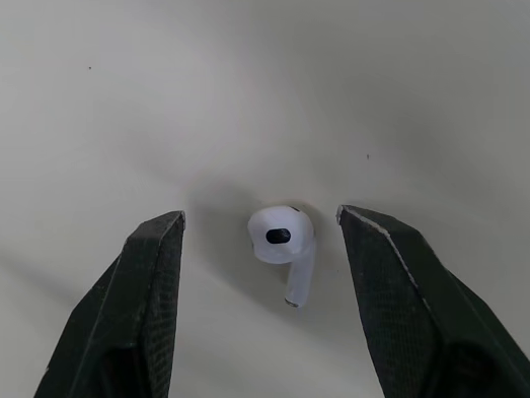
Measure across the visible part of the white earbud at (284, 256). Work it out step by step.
True span ~ 1.5 cm
Endpoints: (266, 261), (314, 248)
Span in the image = sqrt((314 - 266)**2 + (261 - 248)**2) = 50 px
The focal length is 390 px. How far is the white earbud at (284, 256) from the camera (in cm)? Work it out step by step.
Distance from the camera = focal length * true span / span in the image = 390 * 1.5 / 50 = 11.7 cm
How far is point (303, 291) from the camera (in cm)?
12.3
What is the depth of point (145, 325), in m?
0.06
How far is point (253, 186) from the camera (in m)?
0.12
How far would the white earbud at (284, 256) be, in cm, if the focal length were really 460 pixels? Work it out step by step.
Distance from the camera = focal length * true span / span in the image = 460 * 1.5 / 50 = 13.8 cm
